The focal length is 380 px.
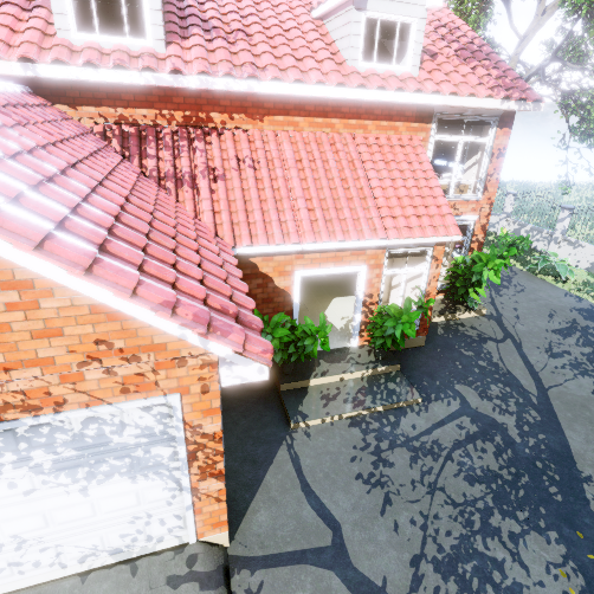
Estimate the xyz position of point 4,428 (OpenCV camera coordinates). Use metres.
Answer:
(-2.84, 1.28, 3.86)

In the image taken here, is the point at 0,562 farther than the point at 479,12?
No

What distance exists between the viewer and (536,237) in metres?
18.2

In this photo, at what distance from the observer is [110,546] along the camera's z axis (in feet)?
16.9

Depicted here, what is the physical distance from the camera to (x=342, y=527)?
5.95m

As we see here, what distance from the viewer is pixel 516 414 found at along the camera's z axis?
8.20 meters

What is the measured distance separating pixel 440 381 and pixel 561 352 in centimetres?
421

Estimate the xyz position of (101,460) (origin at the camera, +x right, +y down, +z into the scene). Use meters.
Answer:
(-2.24, 1.87, 4.52)

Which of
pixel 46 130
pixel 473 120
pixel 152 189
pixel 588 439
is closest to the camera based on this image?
pixel 46 130

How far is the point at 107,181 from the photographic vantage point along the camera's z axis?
554 cm

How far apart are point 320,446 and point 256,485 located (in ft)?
4.61

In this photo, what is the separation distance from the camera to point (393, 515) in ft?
20.1

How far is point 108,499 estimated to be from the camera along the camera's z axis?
15.7 feet

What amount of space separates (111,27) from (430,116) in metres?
11.3

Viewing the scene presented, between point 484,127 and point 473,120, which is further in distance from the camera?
point 484,127

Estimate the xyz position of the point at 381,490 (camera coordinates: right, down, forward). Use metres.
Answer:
(1.45, 3.28, 6.51)

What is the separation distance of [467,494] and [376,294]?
454 cm

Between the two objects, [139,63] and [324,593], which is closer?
[324,593]

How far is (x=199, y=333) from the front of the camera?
368 centimetres

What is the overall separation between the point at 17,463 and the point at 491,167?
12.5 meters

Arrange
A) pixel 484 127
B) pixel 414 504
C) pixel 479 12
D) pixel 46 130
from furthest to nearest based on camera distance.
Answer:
pixel 479 12
pixel 484 127
pixel 414 504
pixel 46 130

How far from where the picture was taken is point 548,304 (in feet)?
43.2

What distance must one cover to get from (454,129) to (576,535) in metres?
11.6
